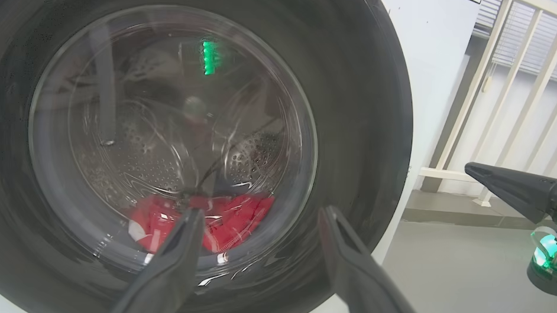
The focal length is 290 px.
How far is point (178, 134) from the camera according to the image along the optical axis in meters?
0.37

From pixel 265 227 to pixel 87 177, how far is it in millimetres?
245

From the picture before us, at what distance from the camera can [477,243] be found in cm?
133.5

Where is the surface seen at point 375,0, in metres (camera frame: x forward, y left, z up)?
(0.257, -0.081, 0.130)

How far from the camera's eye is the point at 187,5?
0.26m

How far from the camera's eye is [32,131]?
0.28 meters

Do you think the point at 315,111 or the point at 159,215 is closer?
the point at 315,111

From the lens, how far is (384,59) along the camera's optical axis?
0.28 meters

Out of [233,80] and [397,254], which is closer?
[233,80]

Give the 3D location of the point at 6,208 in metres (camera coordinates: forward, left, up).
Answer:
(0.264, 0.277, -0.052)

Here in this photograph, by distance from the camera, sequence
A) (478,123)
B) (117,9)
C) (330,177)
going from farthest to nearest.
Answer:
(478,123) > (330,177) > (117,9)

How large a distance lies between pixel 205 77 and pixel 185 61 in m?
0.03

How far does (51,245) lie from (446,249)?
1397 millimetres

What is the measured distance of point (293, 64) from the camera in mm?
292

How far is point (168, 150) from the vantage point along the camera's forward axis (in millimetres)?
380

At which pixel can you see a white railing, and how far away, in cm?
(533, 79), 139.7 cm

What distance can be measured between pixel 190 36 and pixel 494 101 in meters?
1.58

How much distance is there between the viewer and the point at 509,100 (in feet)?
4.65
